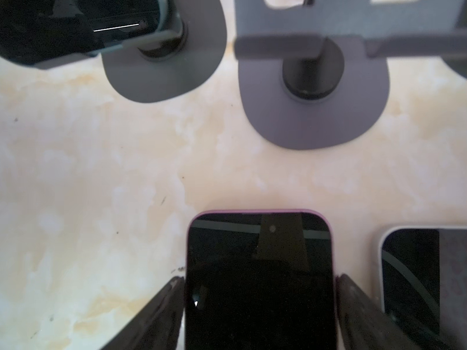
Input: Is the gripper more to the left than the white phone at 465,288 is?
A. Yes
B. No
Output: A. Yes
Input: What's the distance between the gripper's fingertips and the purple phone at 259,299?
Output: 7 millimeters
